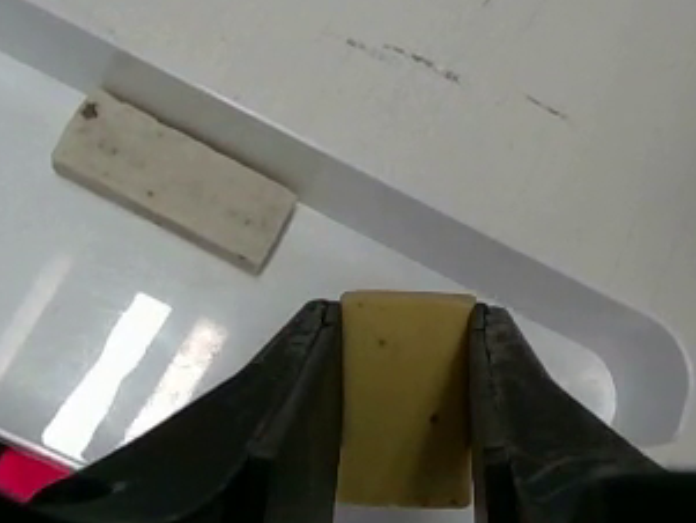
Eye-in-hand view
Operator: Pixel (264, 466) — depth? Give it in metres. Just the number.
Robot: 0.085
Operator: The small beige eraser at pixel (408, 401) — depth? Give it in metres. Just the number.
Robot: 0.139
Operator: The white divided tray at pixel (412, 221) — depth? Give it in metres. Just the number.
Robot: 0.215
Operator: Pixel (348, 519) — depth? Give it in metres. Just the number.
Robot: 0.213
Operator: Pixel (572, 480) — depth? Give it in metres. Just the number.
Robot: 0.076
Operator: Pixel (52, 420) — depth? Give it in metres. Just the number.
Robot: 0.207
